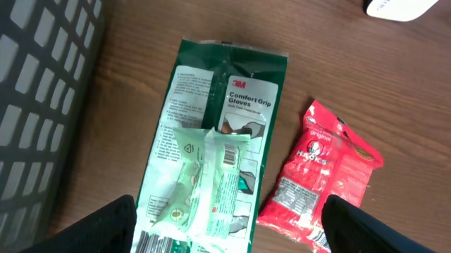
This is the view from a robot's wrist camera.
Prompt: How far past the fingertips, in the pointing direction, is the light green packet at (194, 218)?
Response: 0.085 metres in the pointing direction.

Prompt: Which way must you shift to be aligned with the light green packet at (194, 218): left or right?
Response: Confirmed: left.

